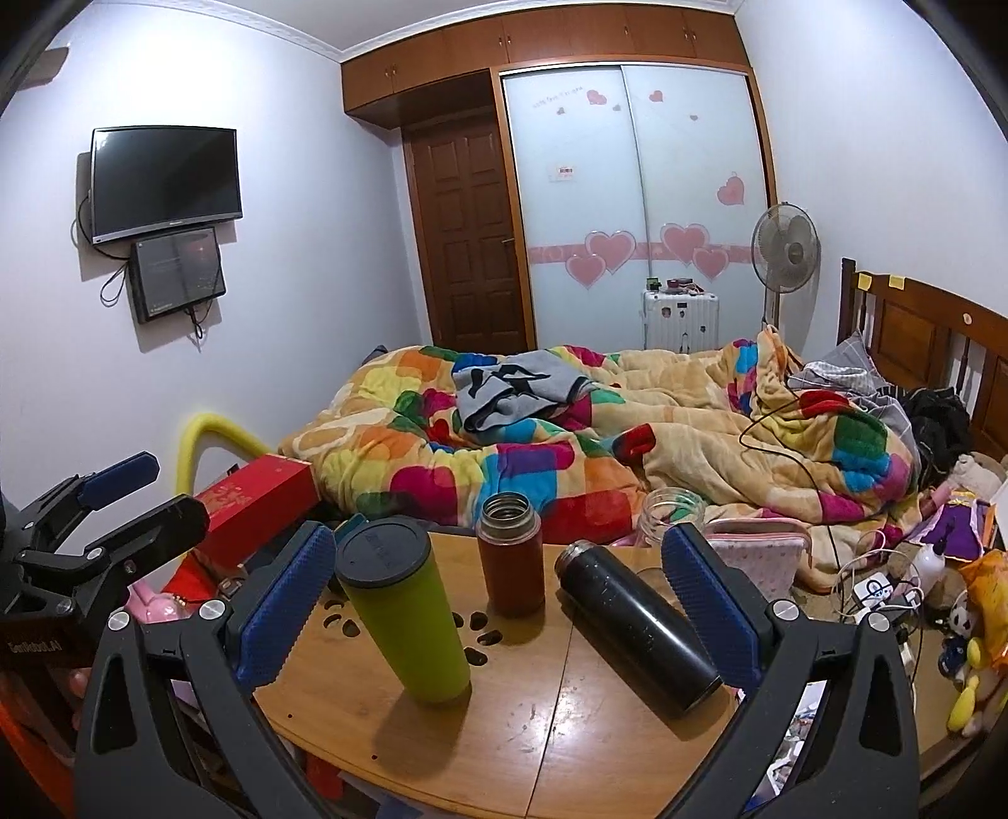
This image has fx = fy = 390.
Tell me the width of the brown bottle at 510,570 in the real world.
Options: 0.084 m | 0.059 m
0.059 m

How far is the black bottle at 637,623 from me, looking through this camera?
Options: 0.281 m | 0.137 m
0.281 m

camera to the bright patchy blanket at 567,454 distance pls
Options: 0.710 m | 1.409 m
0.710 m

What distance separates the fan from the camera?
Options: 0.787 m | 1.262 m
1.262 m

